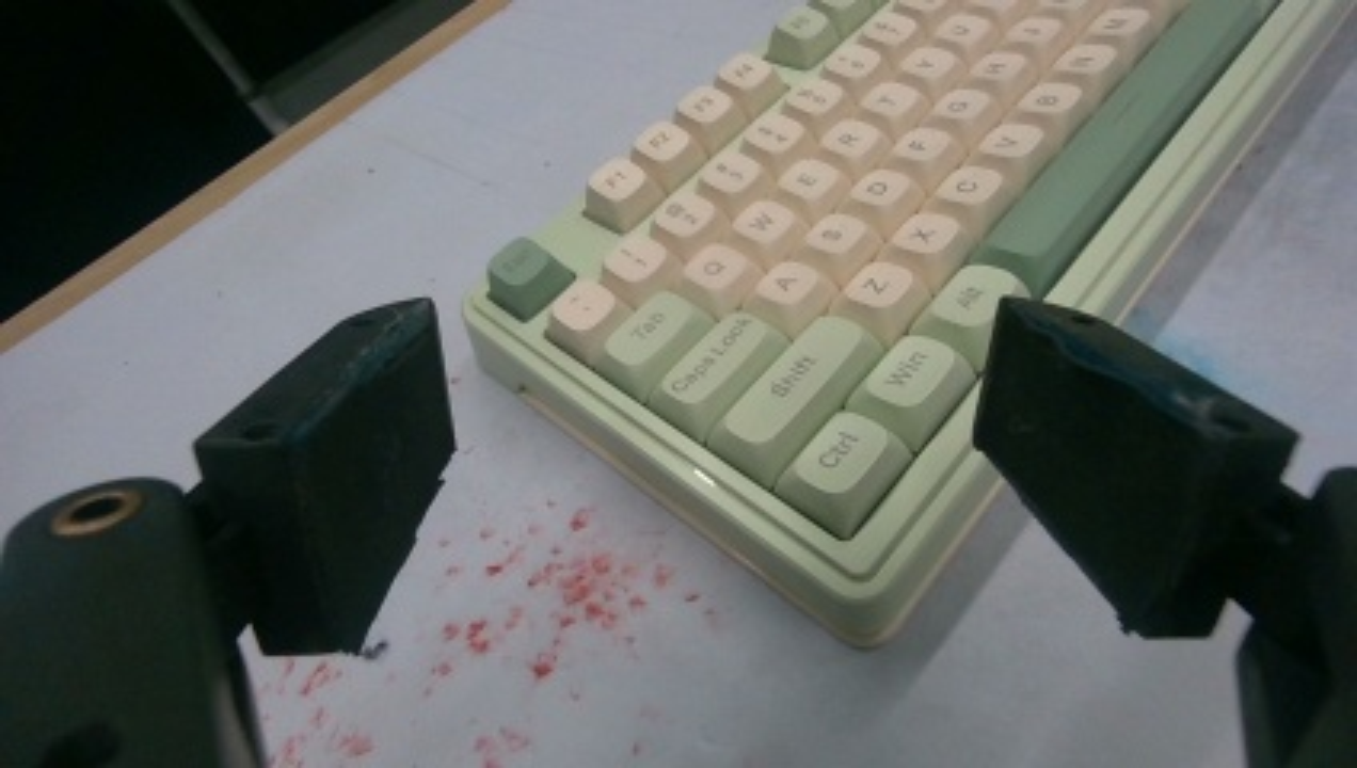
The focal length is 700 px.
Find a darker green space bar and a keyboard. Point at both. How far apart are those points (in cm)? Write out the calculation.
Darker green space bar: pixel (1035, 244), depth ≈ 15.3 cm
Keyboard: pixel (945, 155), depth ≈ 17.7 cm
Difference across the image ≈ 3.0 cm
Depth difference = 17.7 − 15.3 = 2.4 cm
Total distance = √(difference across the image² + depth difference²) = √(3.0² + 2.4²) = 3.8 cm
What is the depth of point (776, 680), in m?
0.139
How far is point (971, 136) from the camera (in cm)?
18.1
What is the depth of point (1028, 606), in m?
0.134
